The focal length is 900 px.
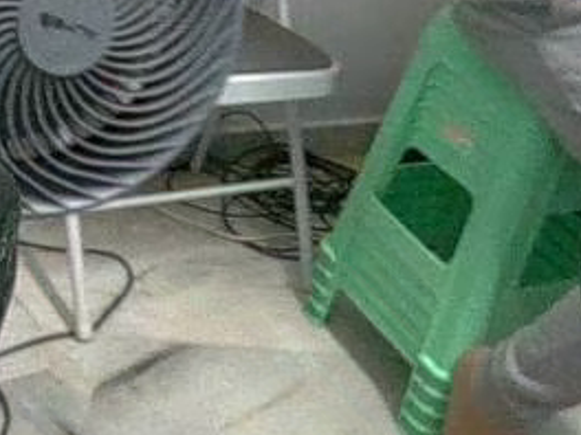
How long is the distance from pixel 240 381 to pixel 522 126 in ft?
1.676

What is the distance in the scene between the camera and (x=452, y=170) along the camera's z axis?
1.151 m

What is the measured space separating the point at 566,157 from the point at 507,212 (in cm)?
9.6

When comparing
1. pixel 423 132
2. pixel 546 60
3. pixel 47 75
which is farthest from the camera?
pixel 423 132

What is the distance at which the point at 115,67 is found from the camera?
555 millimetres

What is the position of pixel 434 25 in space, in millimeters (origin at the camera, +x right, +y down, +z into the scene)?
(185, -249, 1159)

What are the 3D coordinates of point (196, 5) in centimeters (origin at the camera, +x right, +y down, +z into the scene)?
(-6.1, -13.7, 57.1)

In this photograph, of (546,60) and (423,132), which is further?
(423,132)

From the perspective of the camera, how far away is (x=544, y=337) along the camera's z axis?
1.003 metres

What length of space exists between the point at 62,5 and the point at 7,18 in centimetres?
3.3

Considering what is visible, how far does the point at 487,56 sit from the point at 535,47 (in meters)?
0.095

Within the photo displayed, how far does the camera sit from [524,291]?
3.773ft

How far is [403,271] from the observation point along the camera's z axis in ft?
4.043

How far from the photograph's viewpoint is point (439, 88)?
115.9cm

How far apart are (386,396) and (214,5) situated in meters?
0.832

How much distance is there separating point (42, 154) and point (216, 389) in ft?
2.361

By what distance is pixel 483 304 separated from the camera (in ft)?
3.720

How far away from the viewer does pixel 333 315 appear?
1.409m

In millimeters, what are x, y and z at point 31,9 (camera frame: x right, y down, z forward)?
(-150, -120, 506)

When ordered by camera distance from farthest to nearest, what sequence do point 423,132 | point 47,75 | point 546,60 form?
point 423,132, point 546,60, point 47,75

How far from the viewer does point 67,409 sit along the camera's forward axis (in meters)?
1.136
